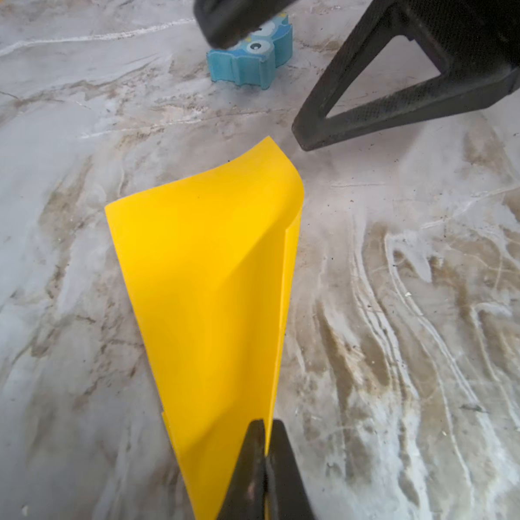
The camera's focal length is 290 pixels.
### What advance is still needed to bring the fingertips level with the small blue cube at <250, 63>?
About 0.190 m

### You're trying to reach the small blue cube at <250, 63>. Move left or right?
Left

